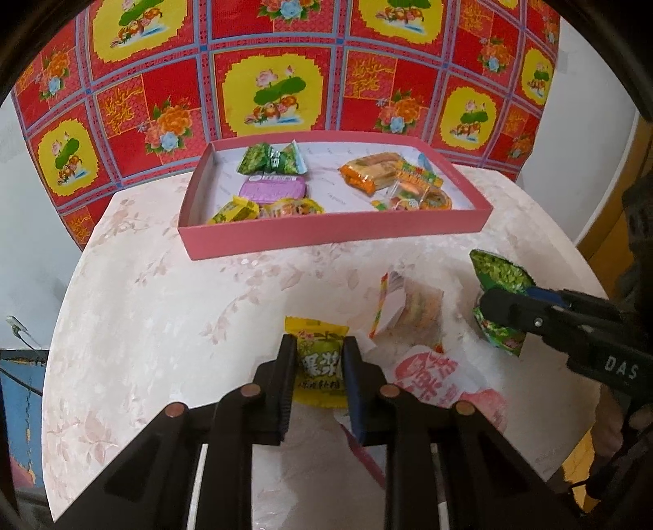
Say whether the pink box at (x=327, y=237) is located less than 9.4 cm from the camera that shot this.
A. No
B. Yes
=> A. No
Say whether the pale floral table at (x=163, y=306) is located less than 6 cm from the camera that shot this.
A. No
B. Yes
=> A. No
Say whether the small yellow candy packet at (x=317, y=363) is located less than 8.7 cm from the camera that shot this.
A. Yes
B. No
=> B. No
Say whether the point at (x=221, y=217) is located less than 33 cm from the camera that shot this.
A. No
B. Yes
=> B. Yes
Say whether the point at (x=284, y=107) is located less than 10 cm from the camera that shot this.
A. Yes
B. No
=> B. No
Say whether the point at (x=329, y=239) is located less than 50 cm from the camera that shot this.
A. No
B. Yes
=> B. Yes
